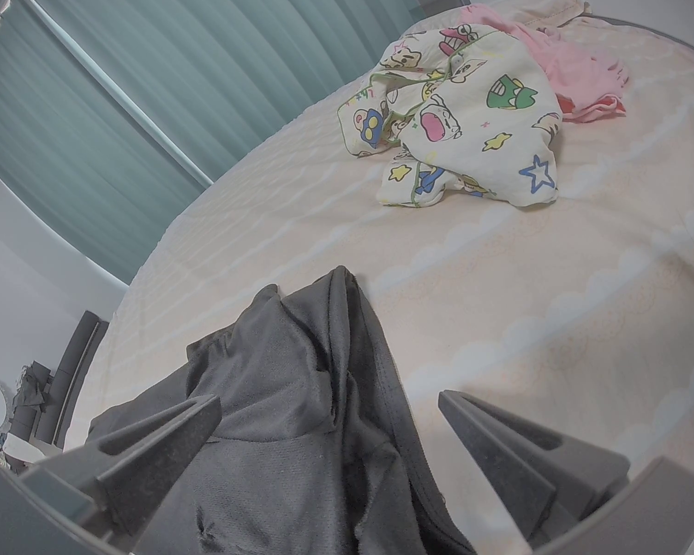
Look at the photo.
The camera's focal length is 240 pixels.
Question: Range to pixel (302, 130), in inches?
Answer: Approx. 26.7 in.

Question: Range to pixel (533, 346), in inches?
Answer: Approx. 4.1 in.

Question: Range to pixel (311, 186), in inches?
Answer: Approx. 13.6 in.

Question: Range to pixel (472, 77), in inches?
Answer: Approx. 6.6 in.

